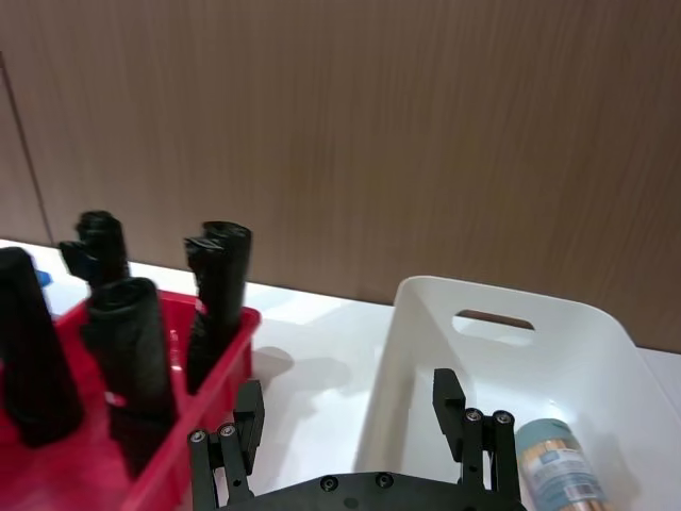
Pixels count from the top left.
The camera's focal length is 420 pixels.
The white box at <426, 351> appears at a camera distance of 0.446 meters.
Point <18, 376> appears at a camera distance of 0.312 meters.
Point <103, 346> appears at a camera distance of 0.255 meters.
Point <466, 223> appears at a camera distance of 0.508 meters.
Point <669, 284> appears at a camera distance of 0.489 meters.
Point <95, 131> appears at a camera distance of 0.558 meters.
